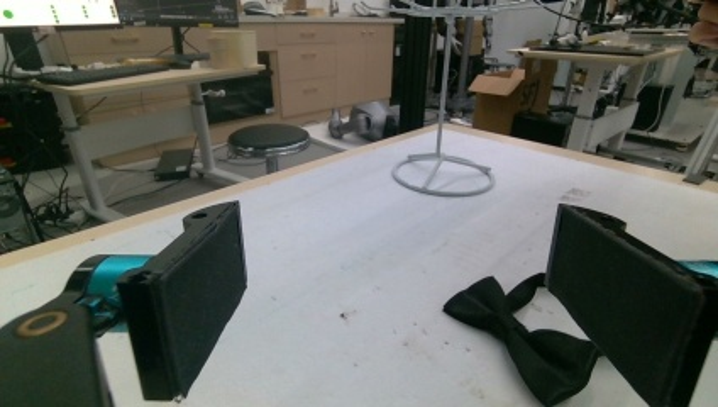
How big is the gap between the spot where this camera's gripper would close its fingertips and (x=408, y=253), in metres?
0.233

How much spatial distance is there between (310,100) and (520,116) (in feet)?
5.334

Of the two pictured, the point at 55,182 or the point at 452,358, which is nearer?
the point at 452,358

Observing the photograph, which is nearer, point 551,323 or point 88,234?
point 551,323

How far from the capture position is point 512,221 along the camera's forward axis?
1.289 feet

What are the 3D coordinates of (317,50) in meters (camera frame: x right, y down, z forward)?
(-0.318, -1.199, 2.895)

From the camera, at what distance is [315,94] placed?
3017 millimetres

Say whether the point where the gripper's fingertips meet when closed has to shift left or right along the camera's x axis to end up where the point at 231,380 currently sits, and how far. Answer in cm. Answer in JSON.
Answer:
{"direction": "left", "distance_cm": 8.6}

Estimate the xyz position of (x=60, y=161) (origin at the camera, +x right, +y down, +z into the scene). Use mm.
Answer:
(-1676, -224, 2047)

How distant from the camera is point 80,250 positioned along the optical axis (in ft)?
1.109

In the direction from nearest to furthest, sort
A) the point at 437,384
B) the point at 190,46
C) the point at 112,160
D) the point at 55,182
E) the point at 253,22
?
the point at 437,384 < the point at 190,46 < the point at 55,182 < the point at 112,160 < the point at 253,22

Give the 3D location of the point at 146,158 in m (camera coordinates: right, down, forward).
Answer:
(-1.350, -0.276, 2.332)

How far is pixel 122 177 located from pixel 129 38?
0.784 m

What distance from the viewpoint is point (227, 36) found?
146.8cm

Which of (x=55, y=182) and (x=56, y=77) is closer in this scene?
(x=56, y=77)

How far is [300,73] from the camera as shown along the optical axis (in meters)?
2.867

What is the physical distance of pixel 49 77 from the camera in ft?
3.812

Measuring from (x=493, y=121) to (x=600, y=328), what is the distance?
2360 millimetres

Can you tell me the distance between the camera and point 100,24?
54.88 inches

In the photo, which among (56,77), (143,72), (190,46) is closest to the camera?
(56,77)

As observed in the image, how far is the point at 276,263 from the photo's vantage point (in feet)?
1.059

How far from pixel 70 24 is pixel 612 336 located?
178.5 centimetres

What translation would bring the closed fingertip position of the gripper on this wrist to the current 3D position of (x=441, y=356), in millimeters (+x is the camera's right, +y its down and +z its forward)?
(43, 92, 121)

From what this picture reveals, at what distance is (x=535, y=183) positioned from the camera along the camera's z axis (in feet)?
1.590

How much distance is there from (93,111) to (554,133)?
2466mm

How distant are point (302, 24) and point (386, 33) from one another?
0.914 meters

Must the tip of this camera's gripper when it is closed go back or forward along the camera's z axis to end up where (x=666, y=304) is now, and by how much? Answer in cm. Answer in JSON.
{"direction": "back", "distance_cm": 5.3}
